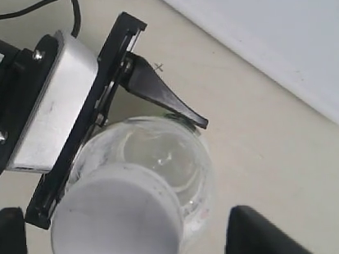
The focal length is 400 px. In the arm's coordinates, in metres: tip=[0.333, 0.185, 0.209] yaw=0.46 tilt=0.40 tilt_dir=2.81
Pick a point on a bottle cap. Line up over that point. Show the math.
Bottle cap: pixel (115, 242)
Spot straight below the gripper: (128, 237)
Error right in the picture ≈ -0.002 m
Error up in the picture ≈ 0.000 m
Picture right, in the arm's axes = (cos(yaw), sin(yaw)) = (cos(0.46), sin(0.46)) = (0.896, 0.444)
Picture up, in the arm's axes = (-sin(yaw), cos(yaw)) = (-0.444, 0.896)
Move = error right · picture right + error up · picture up = -0.002 · (0.896, 0.444) + 0.000 · (-0.444, 0.896) = (-0.002, -0.001) m
Goal = tip + move = (0.333, 0.185) + (-0.002, -0.001) = (0.331, 0.184) m
Length of the move = √((-0.002)² + (-0.001)²) = 0.002 m
Lined up before moving (within 0.02 m)? 0.002 < 0.02, so yes
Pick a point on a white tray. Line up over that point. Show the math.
White tray: pixel (289, 25)
Spot straight below the gripper: (128, 237)
Error right in the picture ≈ 0.067 m
Error up in the picture ≈ 0.099 m
Picture right, in the arm's axes = (cos(yaw), sin(yaw)) = (cos(0.46), sin(0.46)) = (0.896, 0.444)
Picture up, in the arm's axes = (-sin(yaw), cos(yaw)) = (-0.444, 0.896)
Move = error right · picture right + error up · picture up = 0.067 · (0.896, 0.444) + 0.099 · (-0.444, 0.896) = (0.016, 0.118) m
Goal = tip + move = (0.333, 0.185) + (0.016, 0.118) = (0.349, 0.303) m
Length of the move = √(0.016² + 0.118²) = 0.119 m
Lined up before moving (within 0.02 m)? 0.119 ≥ 0.02, so no
